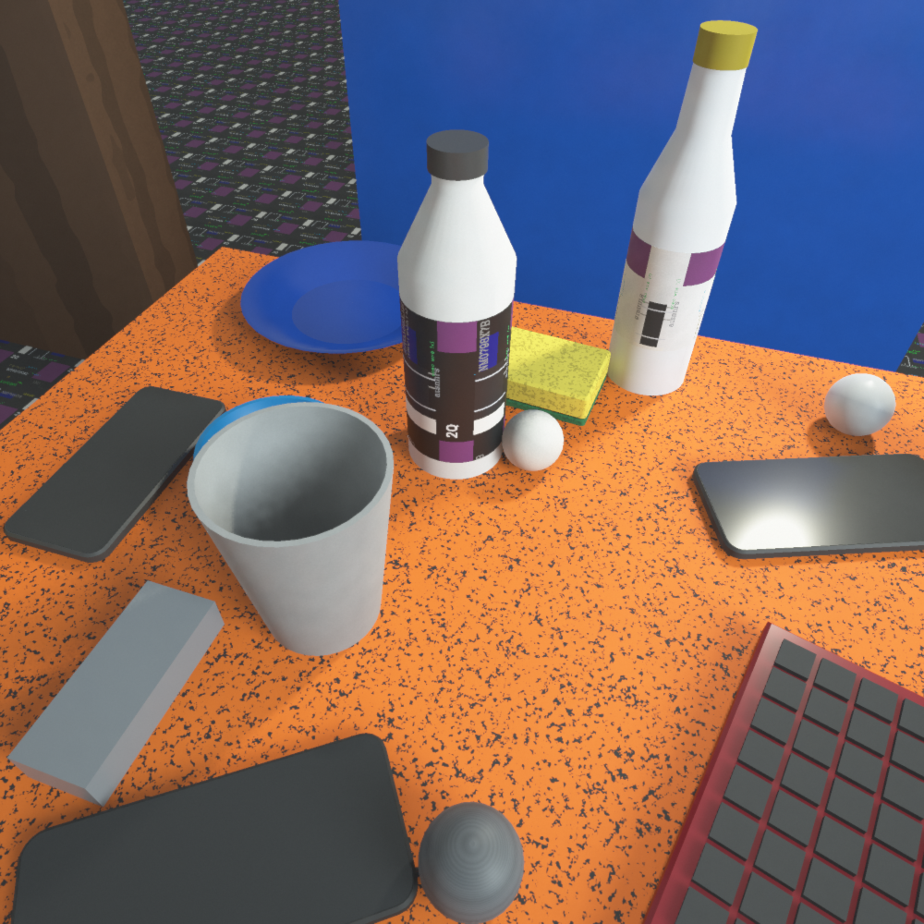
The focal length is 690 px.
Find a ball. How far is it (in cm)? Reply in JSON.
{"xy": [532, 440], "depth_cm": 43.0}
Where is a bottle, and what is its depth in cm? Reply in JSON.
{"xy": [681, 221], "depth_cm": 42.1}
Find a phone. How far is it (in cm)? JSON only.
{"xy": [815, 504], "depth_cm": 42.8}
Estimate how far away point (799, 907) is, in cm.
26.7
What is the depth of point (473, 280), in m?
0.353
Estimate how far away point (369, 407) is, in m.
0.502
